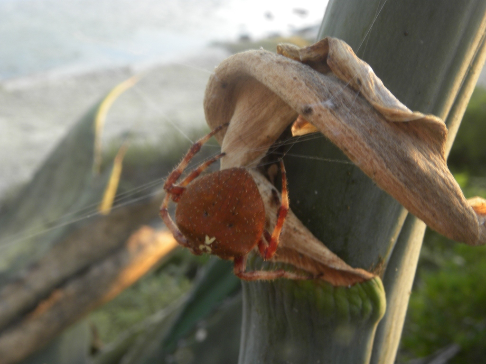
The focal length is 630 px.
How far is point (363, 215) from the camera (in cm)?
7.0
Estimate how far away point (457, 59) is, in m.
0.067
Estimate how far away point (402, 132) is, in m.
0.064
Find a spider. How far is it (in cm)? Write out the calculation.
Position in the image: (224, 214)
Endpoints: (174, 169), (304, 278)
Apparent size = √((304 − 174)² + (278 − 169)²) = 170 px
Real size ≈ 2.7 cm
Depth = focal length × real size ÷ apparent size = 630 × 2.7 ÷ 170 = 10.0 cm
